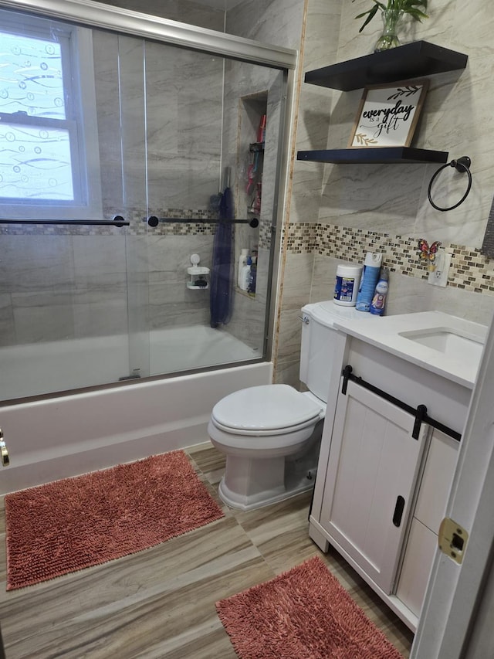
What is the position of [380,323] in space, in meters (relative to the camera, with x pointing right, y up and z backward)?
(0.46, 0.02, -1.51)

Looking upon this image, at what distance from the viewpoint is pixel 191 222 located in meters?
2.42

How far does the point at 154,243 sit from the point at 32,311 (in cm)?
73

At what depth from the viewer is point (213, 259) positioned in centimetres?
258

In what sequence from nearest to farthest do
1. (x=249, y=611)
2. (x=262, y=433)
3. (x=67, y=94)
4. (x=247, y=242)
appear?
(x=249, y=611) → (x=262, y=433) → (x=67, y=94) → (x=247, y=242)

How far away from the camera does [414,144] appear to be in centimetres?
179

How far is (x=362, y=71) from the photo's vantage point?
5.76 ft

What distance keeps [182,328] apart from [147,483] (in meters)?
0.90

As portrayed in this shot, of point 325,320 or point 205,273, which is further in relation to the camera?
point 205,273

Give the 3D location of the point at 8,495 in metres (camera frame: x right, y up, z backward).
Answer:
(-1.04, -0.72, -1.93)

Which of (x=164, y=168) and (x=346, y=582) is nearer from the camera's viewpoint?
(x=346, y=582)

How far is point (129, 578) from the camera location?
1592mm

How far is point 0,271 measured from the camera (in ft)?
7.11

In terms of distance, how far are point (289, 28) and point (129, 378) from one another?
187 centimetres

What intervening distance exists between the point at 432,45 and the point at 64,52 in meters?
1.54

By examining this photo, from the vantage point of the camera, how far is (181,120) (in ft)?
7.69

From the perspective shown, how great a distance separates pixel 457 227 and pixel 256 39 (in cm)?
162

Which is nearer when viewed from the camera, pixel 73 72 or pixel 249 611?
pixel 249 611

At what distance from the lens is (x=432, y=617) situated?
583 mm

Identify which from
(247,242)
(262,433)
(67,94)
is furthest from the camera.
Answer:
(247,242)

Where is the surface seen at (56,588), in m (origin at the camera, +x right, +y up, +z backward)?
(-0.66, -0.90, -1.54)

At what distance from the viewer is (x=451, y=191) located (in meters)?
1.66

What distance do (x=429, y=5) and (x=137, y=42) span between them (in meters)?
1.20
